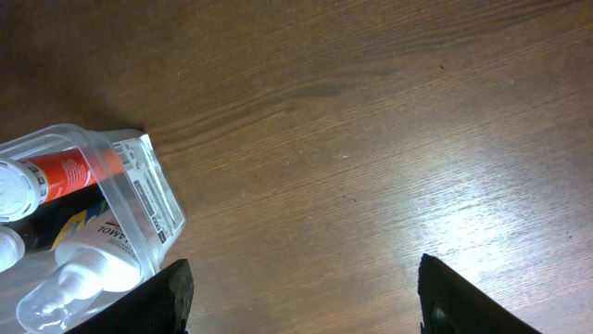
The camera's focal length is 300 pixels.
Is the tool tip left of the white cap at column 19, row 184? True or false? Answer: false
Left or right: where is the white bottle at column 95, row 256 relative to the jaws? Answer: left
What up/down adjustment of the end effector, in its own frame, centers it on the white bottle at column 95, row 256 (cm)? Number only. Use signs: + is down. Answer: 7.4
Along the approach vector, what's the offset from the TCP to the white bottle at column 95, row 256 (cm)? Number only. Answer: 9.1
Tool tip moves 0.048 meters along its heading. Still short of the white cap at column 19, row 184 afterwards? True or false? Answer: true
